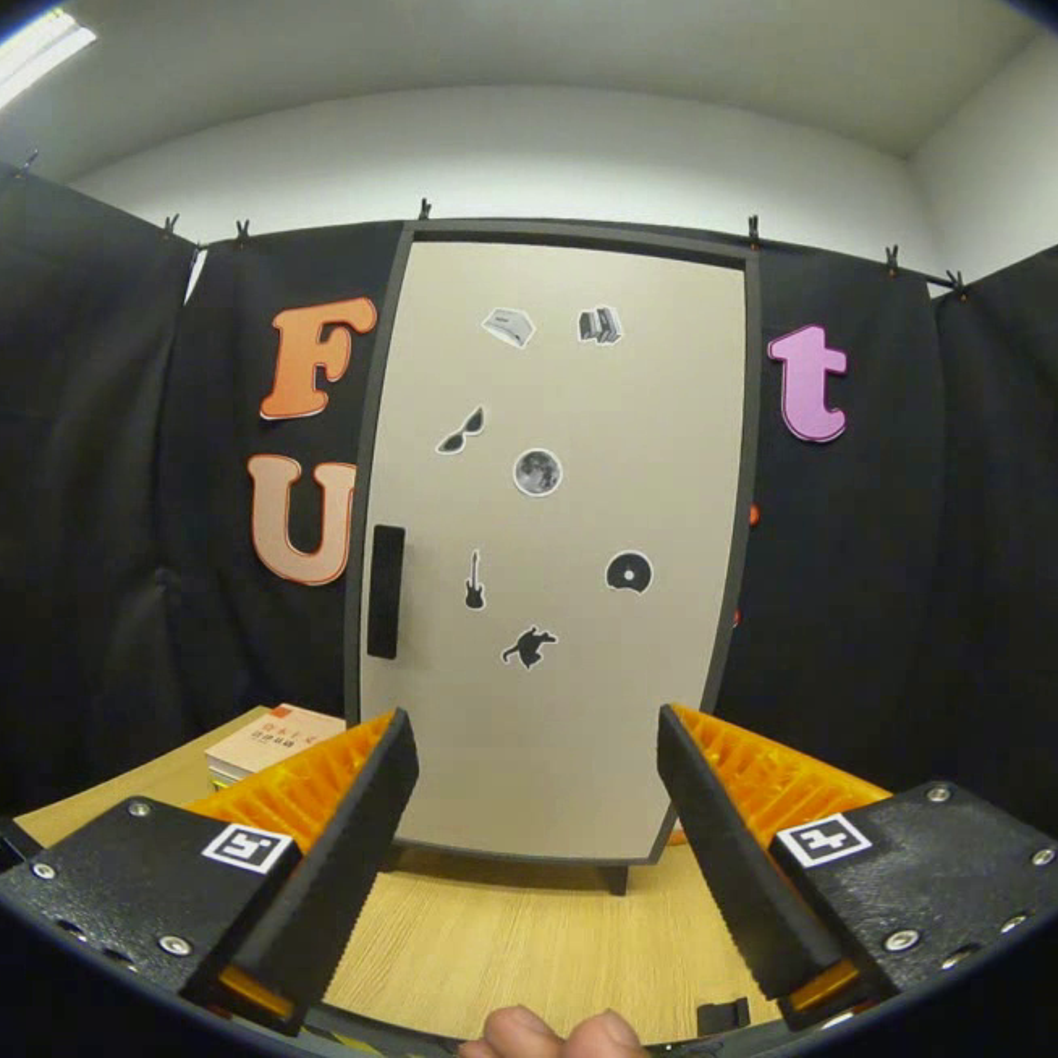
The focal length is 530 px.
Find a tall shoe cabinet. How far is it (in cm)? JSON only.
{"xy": [558, 542], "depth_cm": 38.7}
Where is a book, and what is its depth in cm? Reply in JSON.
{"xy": [270, 743], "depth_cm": 66.3}
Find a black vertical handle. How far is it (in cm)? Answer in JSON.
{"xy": [384, 589], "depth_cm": 39.2}
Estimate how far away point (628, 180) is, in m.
1.06
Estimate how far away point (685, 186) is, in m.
1.04
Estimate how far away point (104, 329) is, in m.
0.84
